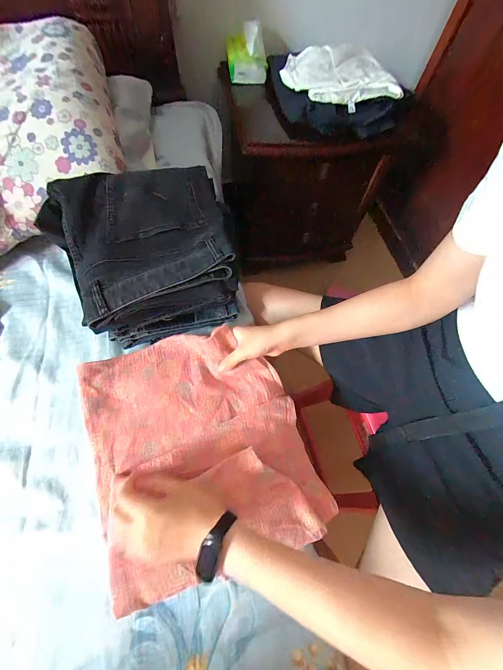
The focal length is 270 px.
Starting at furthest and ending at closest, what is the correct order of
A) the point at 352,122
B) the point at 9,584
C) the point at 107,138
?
the point at 352,122 → the point at 107,138 → the point at 9,584

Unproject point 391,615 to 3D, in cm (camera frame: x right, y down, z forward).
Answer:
(11.5, 23.2, 22.4)

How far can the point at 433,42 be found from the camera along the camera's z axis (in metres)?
0.852

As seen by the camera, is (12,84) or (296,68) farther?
(296,68)

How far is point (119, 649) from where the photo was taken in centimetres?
31.9

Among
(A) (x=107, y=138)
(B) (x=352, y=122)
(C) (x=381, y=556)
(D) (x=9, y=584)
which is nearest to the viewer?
(D) (x=9, y=584)

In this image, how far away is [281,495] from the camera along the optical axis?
0.368 m

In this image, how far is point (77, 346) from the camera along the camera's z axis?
46.9cm

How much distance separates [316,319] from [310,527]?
0.934ft

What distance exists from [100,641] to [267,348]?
404 millimetres

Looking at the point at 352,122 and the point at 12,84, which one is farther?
the point at 352,122

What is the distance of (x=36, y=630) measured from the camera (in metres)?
0.321

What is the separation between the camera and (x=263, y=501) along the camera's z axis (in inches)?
14.04

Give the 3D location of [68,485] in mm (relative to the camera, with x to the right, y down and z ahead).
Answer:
(-260, 214, 385)

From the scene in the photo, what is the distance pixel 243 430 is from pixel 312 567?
0.603 feet

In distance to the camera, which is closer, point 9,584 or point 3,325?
point 9,584

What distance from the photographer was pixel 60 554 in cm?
35.4

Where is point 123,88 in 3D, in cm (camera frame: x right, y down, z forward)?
(-31.8, -61.4, 67.5)

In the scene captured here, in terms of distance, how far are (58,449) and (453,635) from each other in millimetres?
487

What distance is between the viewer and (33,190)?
17.78 inches

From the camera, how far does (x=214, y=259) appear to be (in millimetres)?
396

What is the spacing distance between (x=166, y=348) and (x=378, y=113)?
2.584 ft

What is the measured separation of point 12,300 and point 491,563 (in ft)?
2.735
